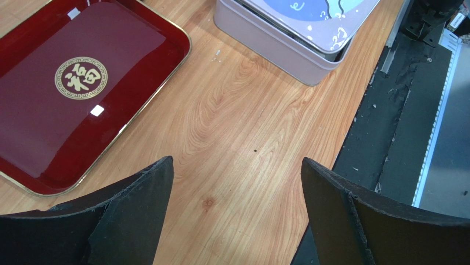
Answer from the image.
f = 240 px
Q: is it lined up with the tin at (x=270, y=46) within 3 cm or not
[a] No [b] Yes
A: [a] No
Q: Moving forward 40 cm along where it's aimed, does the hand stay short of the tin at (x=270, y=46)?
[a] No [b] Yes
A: [a] No
